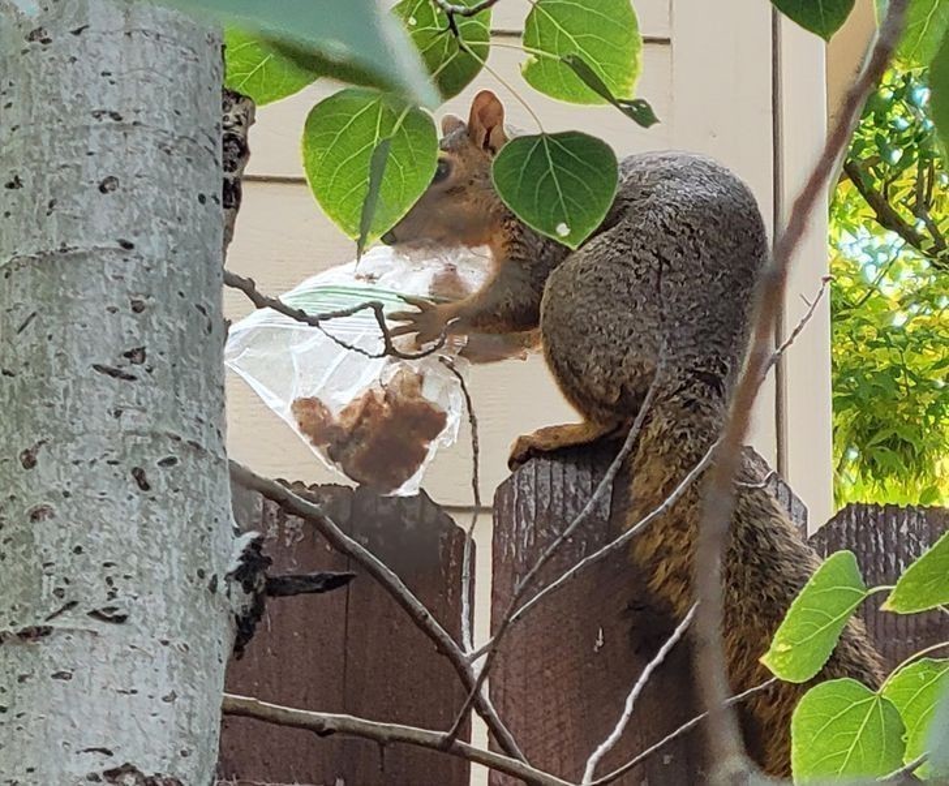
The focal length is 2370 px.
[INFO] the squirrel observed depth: 112 cm
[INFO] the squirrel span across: 14 cm
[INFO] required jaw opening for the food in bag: 11 cm
